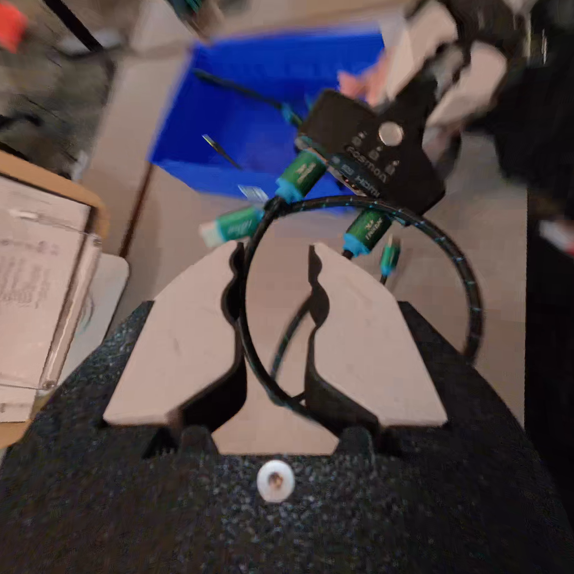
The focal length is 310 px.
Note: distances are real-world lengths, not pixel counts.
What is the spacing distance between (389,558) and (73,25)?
278.2 cm

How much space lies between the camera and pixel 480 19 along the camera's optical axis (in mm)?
220

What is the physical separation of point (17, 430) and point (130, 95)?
64.1 cm

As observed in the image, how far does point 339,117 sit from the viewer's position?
0.588 feet

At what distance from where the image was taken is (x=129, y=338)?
0.079m

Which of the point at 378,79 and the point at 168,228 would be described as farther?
the point at 168,228

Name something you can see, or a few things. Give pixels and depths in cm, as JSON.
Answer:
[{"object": "black HDMI switch", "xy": [375, 152], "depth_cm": 17.9}, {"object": "blue bin", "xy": [261, 97], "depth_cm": 49.0}, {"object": "wooden stand", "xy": [84, 193], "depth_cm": 41.9}]

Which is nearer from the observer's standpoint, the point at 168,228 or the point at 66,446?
the point at 66,446

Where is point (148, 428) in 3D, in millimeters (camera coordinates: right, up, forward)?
(-28, -28, 61)

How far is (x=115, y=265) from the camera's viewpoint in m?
0.525

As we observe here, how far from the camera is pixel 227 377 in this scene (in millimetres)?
71

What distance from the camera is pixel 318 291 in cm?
10.2

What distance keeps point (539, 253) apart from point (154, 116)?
2.310ft

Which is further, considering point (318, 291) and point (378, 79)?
point (378, 79)

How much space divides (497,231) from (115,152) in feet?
2.229

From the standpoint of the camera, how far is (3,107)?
2.119 metres

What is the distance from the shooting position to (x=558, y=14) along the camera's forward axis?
115.0cm

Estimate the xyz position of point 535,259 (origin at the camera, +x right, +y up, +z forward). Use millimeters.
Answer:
(339, 40, 427)
